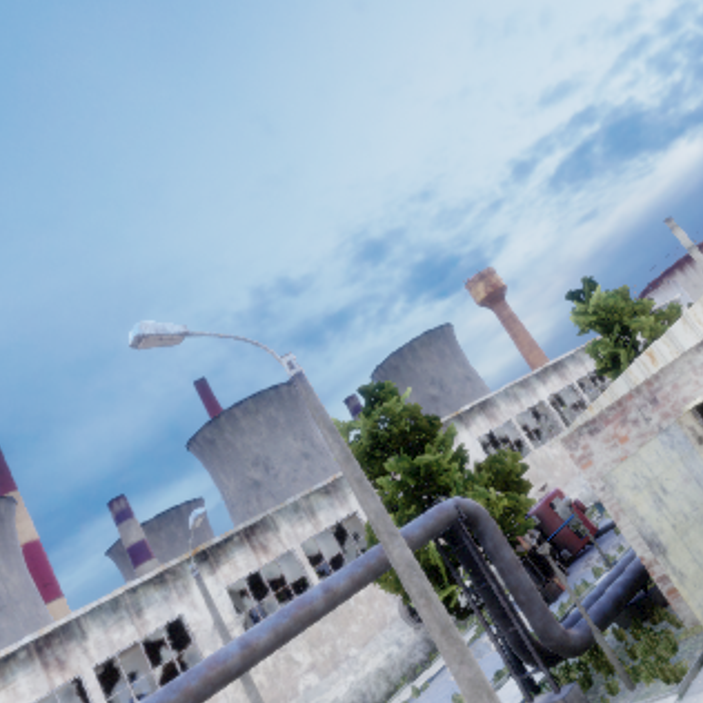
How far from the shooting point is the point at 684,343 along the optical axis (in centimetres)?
1427

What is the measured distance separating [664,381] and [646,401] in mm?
700

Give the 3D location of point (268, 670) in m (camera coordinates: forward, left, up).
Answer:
(33.84, 3.12, -13.25)

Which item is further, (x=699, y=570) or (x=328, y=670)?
(x=328, y=670)

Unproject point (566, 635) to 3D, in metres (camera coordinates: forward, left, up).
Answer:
(17.15, -5.11, -6.48)

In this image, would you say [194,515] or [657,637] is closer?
[657,637]

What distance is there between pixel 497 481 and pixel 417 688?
1507 centimetres

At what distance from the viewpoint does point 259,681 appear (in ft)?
110

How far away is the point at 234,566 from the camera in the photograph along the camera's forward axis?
116ft

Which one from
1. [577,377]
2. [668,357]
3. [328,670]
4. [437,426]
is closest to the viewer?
[668,357]

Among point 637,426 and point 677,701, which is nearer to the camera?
point 677,701

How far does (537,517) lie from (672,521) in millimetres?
22834

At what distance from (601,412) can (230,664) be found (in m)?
9.22

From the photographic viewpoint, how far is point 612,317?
29.5m

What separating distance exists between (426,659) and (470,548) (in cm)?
2207

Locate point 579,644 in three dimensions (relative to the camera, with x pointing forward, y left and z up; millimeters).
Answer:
(17196, -5443, -6712)

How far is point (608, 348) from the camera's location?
2897 centimetres

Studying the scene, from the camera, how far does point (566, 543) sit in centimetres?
3541

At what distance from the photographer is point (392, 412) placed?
2006 centimetres

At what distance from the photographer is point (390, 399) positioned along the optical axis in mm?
20686

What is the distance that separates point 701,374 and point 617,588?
6.96 m

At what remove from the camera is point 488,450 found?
71.1 m

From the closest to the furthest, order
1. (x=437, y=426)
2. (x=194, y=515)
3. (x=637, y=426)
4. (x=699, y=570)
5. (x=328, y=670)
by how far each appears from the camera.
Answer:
(x=699, y=570), (x=637, y=426), (x=437, y=426), (x=194, y=515), (x=328, y=670)
